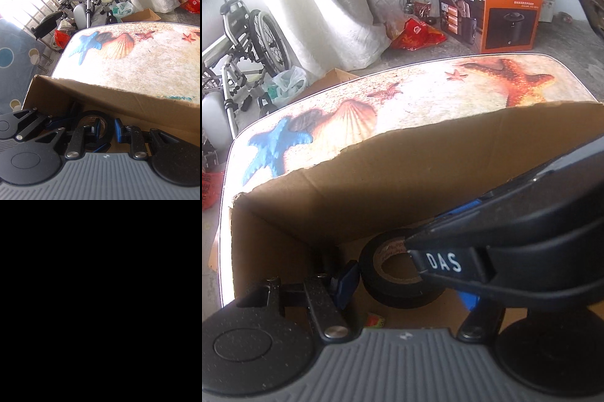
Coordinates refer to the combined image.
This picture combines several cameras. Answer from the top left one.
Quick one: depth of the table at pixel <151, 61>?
About 0.195 m

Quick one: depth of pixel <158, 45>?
About 0.196 m

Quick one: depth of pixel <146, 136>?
About 0.086 m

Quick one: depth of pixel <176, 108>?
About 0.067 m

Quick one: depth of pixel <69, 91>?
About 0.165 m

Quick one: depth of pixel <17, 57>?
About 0.952 m

